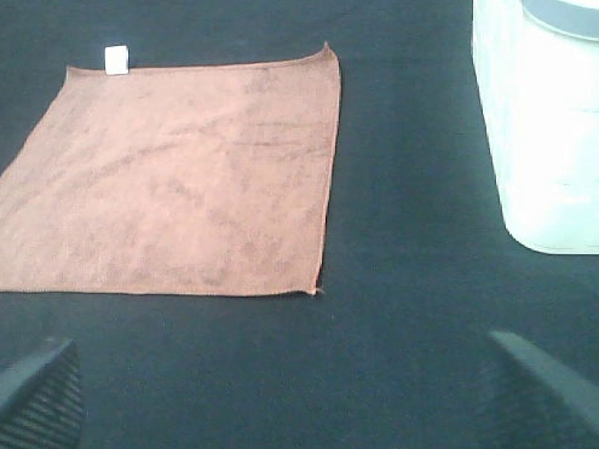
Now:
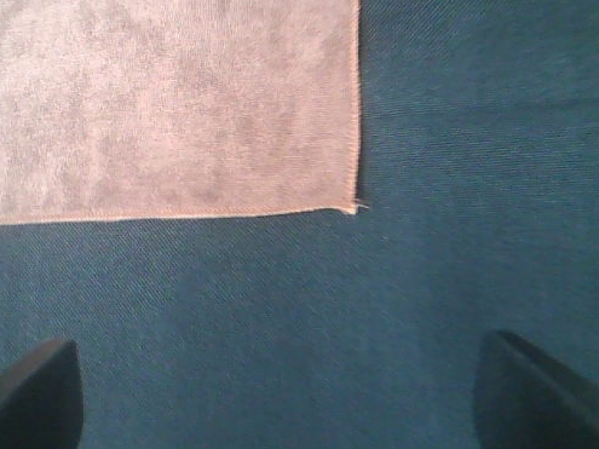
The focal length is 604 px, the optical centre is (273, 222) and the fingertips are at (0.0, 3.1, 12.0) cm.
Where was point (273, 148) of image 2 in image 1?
[264, 261]
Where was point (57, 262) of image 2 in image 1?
[87, 319]
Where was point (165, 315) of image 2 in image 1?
[162, 357]
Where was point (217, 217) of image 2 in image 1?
[218, 295]
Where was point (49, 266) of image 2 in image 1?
[79, 321]
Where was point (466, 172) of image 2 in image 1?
[388, 286]
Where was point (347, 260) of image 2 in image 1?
[306, 327]
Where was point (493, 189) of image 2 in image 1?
[405, 296]
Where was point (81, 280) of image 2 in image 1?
[103, 331]
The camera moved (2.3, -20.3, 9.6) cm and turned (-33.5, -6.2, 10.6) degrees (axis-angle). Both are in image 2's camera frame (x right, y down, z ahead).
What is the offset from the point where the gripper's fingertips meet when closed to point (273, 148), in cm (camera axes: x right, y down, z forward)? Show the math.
In image 1: (264, 261)
Lens distortion: small
Without the rotation = (264, 261) rotated by (33.5, 6.2, -10.6) degrees = (306, -128)
Shift in y = -128 - 148 = -276 px
Pixels from centre = -128 - 222 = -350 px
Depth = (focal length * move down - pixels from centre * move ahead) / shift = (604 * (-20.3) - (-350) * 9.6) / (-276) = (-12261.2 - (-3360)) / (-276) = -8901.2 / (-276) = 32.3 cm
Right of the camera = (x - centre x) * depth / focal length = (273 - 273) * 32.3 / 604 = 0.0 cm
Down from the camera = (y - centre y) * depth / focal length = (148 - 222) * 32.3 / 604 = -4.0 cm
Offset = (right, down, depth) - fingertips = (0.0, -4.0, 32.3) - (0.0, 3.1, 12.0) = (0.0, -7.1, 20.3) cm
Between the fingers? no
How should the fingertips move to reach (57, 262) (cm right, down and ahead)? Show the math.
In image 1: (87, 319)
Lens distortion: small
Without the rotation = (87, 319) rotated by (33.5, 6.2, -10.6) degrees = (135, -18)
Shift in y = -18 - 262 = -280 px
Pixels from centre = -18 - 222 = -240 px
Depth = (focal length * move down - pixels from centre * move ahead) / shift = (604 * (-20.3) - (-240) * 9.6) / (-280) = (-12261.2 - (-2304)) / (-280) = -9957.2 / (-280) = 35.6 cm
Right of the camera = (x - centre x) * depth / focal length = (57 - 273) * 35.6 / 604 = -12.7 cm
Down from the camera = (y - centre y) * depth / focal length = (262 - 222) * 35.6 / 604 = 2.4 cm
Offset = (right, down, depth) - fingertips = (-12.7, 2.4, 35.6) - (0.0, 3.1, 12.0) = (-12.7, -0.7, 23.6) cm
Between the fingers? no
